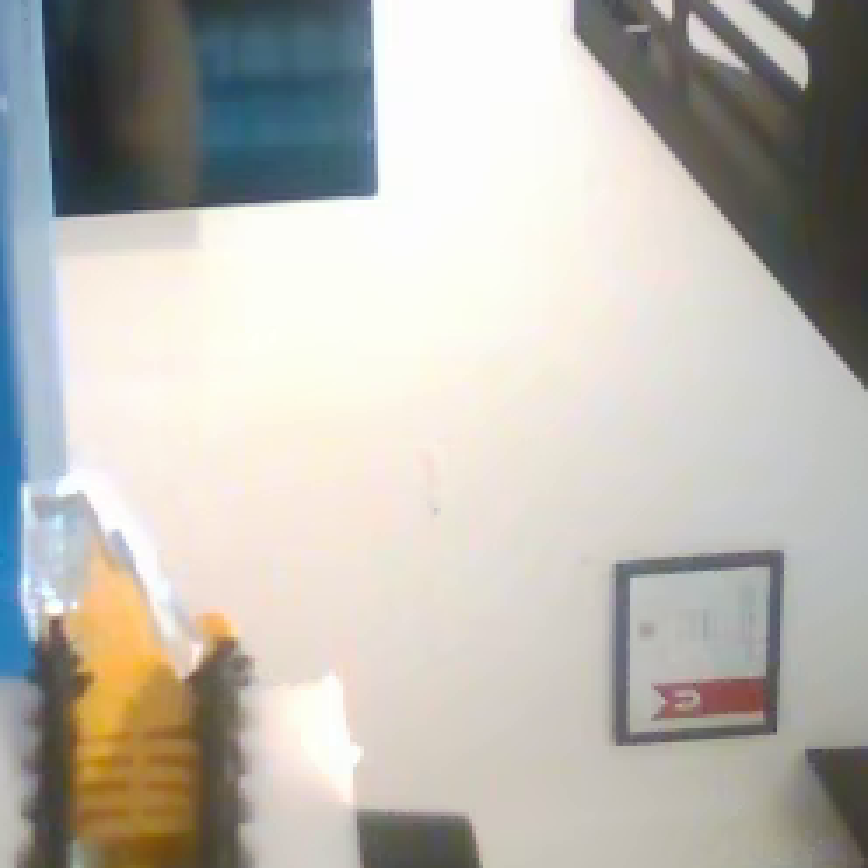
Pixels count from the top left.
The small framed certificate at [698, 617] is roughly 28.8 cm across.
